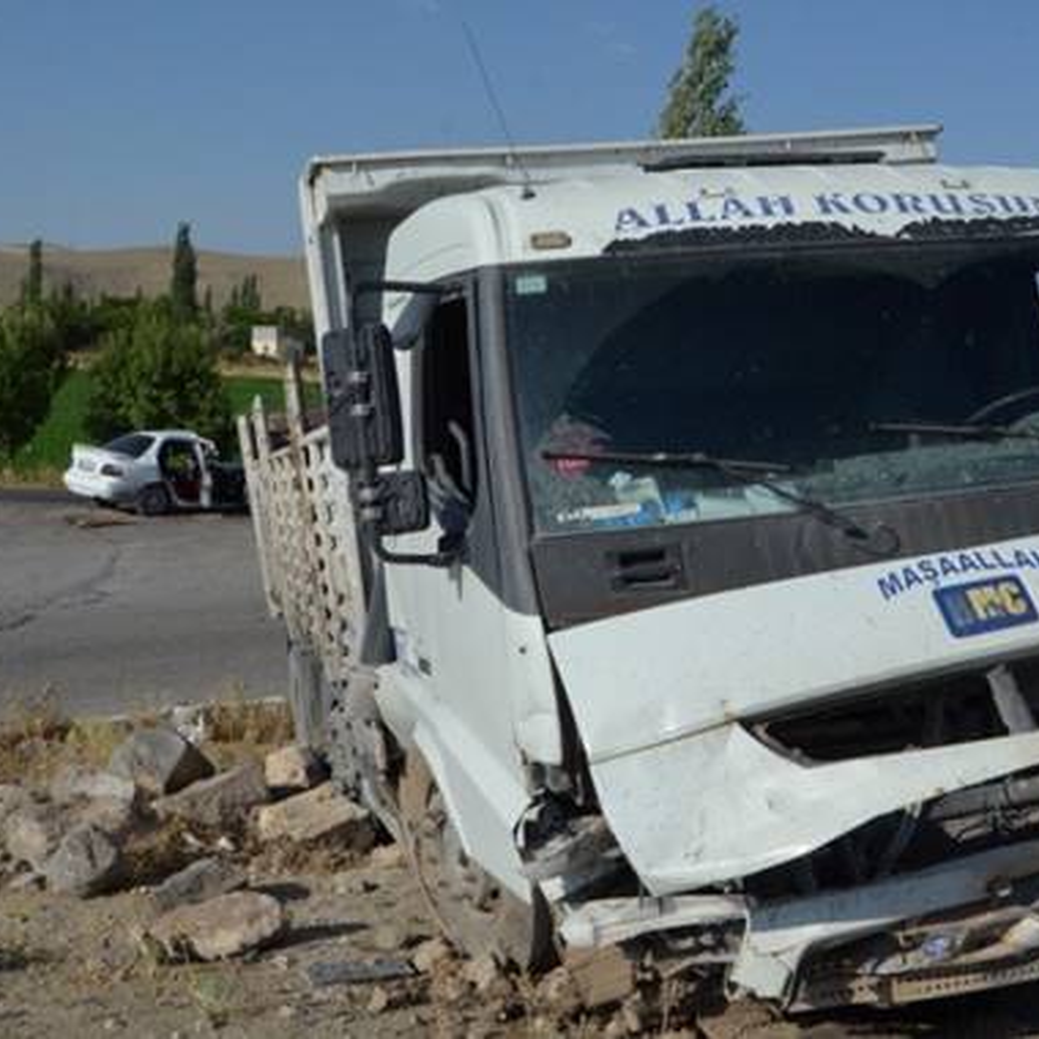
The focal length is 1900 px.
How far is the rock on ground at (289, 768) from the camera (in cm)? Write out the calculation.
Opposite edges: (263, 768), (319, 768)
Actual span ≈ 26.1 cm
Span in the image = 319 - 263 = 56 px
Depth = focal length * actual span / span in the image = 1900 * 26.1 / 56 = 885.5 cm
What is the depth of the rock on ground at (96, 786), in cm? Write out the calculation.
Opposite edges: (53, 784), (139, 788)
Actual span ≈ 36.0 cm
Span in the image = sqrt((139 - 53)^2 + (788 - 784)^2) = 86 px
Depth = focal length * actual span / span in the image = 1900 * 36.0 / 86 = 795.3 cm
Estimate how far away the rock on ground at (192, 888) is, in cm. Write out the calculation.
Opposite edges: (149, 903), (244, 871)
Actual span ≈ 36.2 cm
Span in the image = sqrt((244 - 149)^2 + (903 - 871)^2) = 100 px
Depth = focal length * actual span / span in the image = 1900 * 36.2 / 100 = 687.8 cm
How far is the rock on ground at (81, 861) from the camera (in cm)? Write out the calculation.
Opposite edges: (41, 866), (123, 865)
Actual span ≈ 30.8 cm
Span in the image = sqrt((123 - 41)^2 + (866 - 865)^2) = 82 px
Depth = focal length * actual span / span in the image = 1900 * 30.8 / 82 = 713.7 cm
